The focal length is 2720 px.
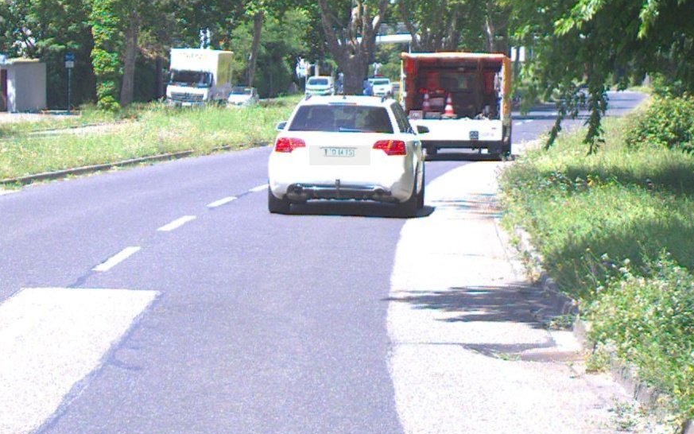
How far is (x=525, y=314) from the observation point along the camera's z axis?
17.6 metres

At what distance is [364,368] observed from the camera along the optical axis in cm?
1431

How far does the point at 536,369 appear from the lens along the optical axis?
1447cm

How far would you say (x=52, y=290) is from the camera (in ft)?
61.1

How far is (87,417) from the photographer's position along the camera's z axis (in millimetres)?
11943

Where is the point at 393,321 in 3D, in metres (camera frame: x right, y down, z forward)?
(0.29, 0.65, 17.10)

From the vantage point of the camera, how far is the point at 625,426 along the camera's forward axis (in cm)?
1210

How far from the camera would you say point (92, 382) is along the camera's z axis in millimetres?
13648

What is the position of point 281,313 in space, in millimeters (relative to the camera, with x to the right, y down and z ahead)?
(-418, 603, 17211)

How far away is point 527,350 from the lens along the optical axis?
51.6 ft

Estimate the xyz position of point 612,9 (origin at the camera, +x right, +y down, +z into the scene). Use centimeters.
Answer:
(331, -258, 3411)

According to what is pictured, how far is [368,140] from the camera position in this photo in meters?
30.9
